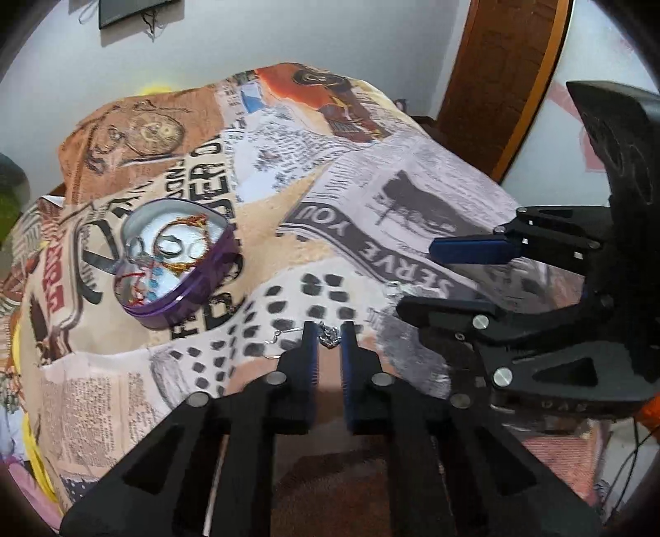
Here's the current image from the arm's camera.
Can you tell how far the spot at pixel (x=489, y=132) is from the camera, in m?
Maybe 1.40 m.
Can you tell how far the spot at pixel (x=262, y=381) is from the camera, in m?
Maybe 0.08 m.
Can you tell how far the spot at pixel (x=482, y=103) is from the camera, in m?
Maybe 1.33 m.
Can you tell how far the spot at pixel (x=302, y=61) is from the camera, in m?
Maybe 1.06 m.
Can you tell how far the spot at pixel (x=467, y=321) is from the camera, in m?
Maybe 0.10 m.
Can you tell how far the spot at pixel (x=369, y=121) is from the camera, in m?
Maybe 0.43 m.
